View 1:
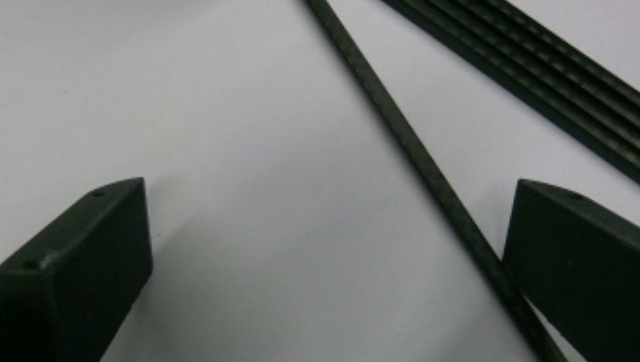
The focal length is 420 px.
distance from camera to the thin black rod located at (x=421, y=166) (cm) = 11.2
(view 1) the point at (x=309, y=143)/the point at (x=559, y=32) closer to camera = point at (x=309, y=143)
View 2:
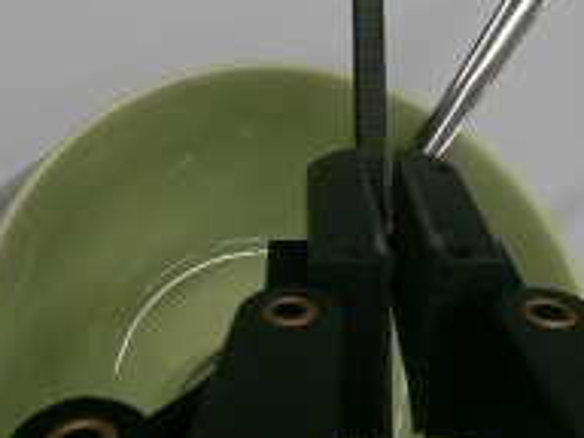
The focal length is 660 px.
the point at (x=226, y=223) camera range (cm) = 17.7
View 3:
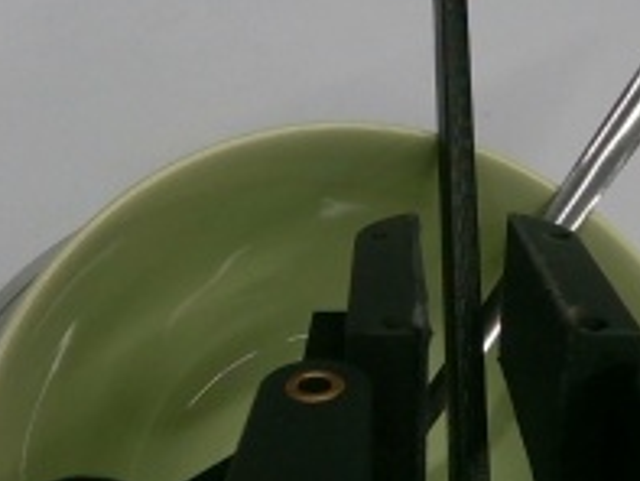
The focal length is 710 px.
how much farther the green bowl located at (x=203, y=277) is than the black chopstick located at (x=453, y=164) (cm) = 3.1
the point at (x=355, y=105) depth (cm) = 22.3
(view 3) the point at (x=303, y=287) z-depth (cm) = 15.4
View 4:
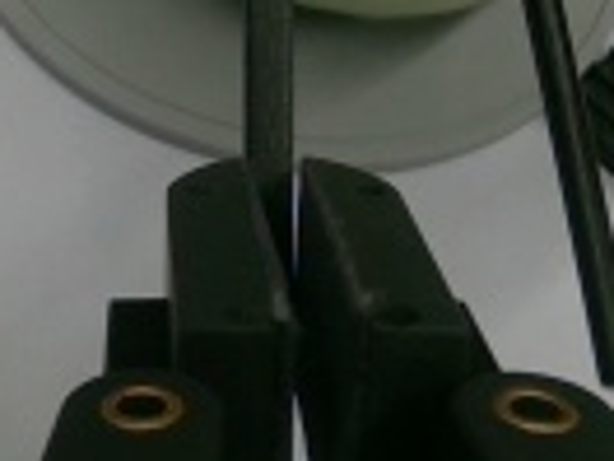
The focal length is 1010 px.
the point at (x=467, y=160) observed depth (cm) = 21.1
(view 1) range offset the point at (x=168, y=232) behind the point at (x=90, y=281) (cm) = 3.8
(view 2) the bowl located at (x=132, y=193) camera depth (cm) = 15.4
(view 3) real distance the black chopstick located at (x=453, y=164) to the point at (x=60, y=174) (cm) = 12.3
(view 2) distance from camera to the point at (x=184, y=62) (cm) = 23.0
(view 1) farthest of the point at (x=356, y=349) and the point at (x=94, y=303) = point at (x=356, y=349)
